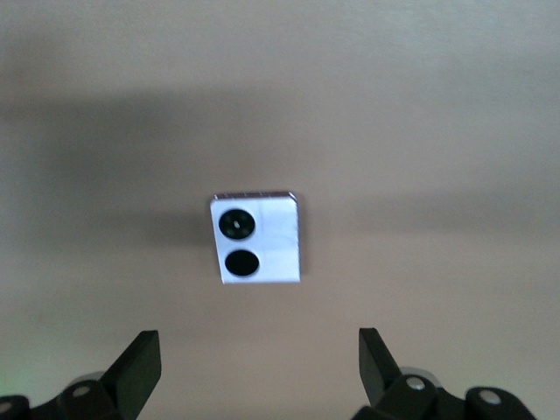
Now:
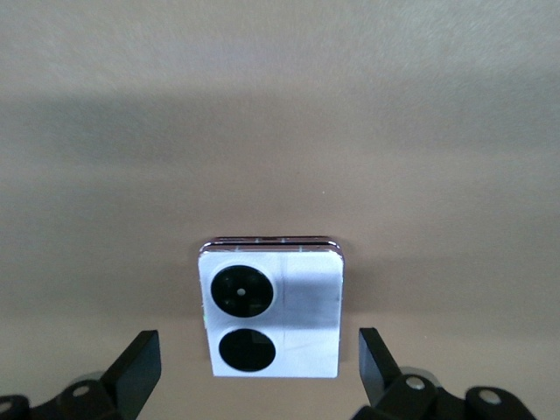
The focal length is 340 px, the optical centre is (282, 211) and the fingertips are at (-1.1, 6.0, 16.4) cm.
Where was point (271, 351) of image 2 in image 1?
[257, 263]
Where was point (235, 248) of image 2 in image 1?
[232, 199]
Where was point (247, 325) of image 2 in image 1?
[241, 246]
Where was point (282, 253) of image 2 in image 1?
[260, 201]
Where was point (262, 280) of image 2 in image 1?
[248, 217]
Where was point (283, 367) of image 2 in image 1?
[264, 274]
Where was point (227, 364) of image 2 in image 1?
[230, 273]
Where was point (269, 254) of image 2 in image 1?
[252, 202]
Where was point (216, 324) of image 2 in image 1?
[222, 246]
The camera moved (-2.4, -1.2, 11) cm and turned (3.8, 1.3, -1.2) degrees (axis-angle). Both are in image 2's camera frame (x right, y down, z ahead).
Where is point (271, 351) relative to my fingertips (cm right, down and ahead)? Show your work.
Match in image 1: (257, 263)
Lens distortion: small
With the camera's turn undone = (257, 263) rotated by (-3.8, -1.3, 1.2) degrees = (248, 286)
Shift in y = 286 - 351 = -65 px
Pixels from centre = 286 - 211 = 75 px
Depth = (focal length × move down - pixels from centre × move ahead) / shift = (340 × (-1.2) - 75 × 11) / (-65) = (-408 - 825) / (-65) = -1233 / (-65) = 19.0 cm
Right of the camera = (x - centre x) × depth / focal length = (271 - 282) × 19.0 / 340 = -0.6 cm
Down from the camera = (y - centre y) × depth / focal length = (351 - 211) × 19.0 / 340 = 7.8 cm
From the fingertips = (right, down, depth) - fingertips = (-0.6, 7.8, 19.0) - (-1.1, 6.0, 16.4) = (0.5, 1.8, 2.6) cm
Between the fingers? no
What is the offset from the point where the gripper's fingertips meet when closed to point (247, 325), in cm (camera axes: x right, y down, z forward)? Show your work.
Match in image 1: (241, 246)
Lens distortion: small
With the camera's turn undone = (241, 246) rotated by (-3.8, -1.3, 1.2) degrees = (232, 268)
Shift in y = 268 - 325 = -57 px
Pixels from centre = 268 - 211 = 57 px
Depth = (focal length × move down - pixels from centre × move ahead) / shift = (340 × (-1.2) - 57 × 11) / (-57) = (-408 - 627) / (-57) = -1035 / (-57) = 18.2 cm
Right of the camera = (x - centre x) × depth / focal length = (247 - 282) × 18.2 / 340 = -1.9 cm
Down from the camera = (y - centre y) × depth / focal length = (325 - 211) × 18.2 / 340 = 6.1 cm
From the fingertips = (right, down, depth) - fingertips = (-1.9, 6.1, 18.2) - (-1.1, 6.0, 16.4) = (-0.8, 0.1, 1.8) cm
Between the fingers? no
